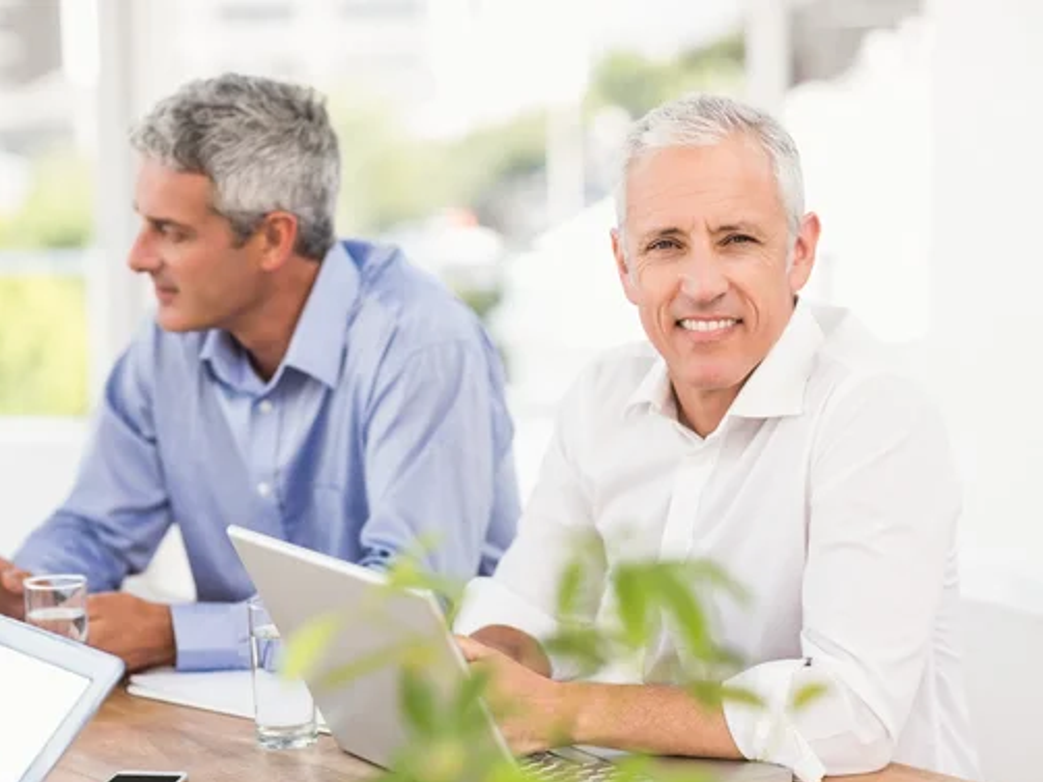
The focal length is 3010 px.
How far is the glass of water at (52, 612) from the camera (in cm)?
233.4
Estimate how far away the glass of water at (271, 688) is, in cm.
219.0
